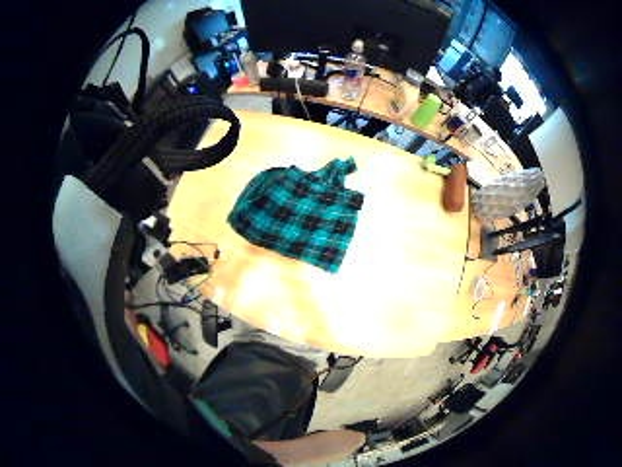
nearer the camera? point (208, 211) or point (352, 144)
point (208, 211)
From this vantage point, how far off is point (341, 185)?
approx. 466 mm
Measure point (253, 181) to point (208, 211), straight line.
approx. 197 mm
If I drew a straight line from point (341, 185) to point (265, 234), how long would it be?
approx. 277 mm
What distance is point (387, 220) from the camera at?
approx. 458 mm
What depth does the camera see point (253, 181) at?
approx. 452 mm
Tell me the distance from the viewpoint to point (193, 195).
approx. 476 mm
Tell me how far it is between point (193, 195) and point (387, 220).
approx. 710 mm
